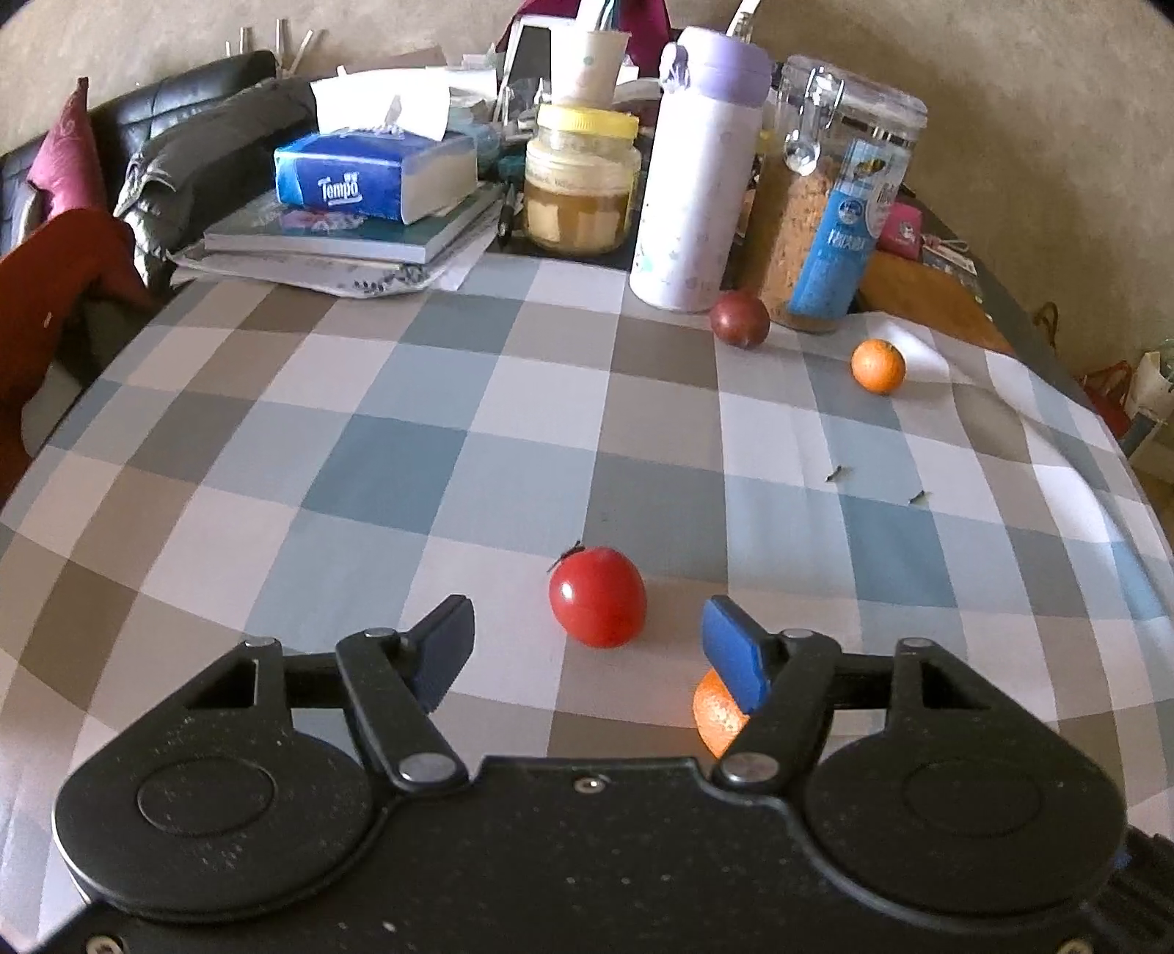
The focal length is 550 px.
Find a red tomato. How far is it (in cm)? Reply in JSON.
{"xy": [599, 596], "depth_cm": 18.8}
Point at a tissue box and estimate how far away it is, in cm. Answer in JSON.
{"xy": [374, 172], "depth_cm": 35.2}
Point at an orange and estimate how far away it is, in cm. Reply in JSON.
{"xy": [715, 716], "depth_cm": 16.7}
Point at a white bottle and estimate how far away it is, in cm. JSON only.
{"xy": [698, 175], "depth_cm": 29.6}
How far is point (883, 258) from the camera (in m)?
0.473
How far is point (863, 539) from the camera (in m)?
0.253
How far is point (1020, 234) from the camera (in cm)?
118.2
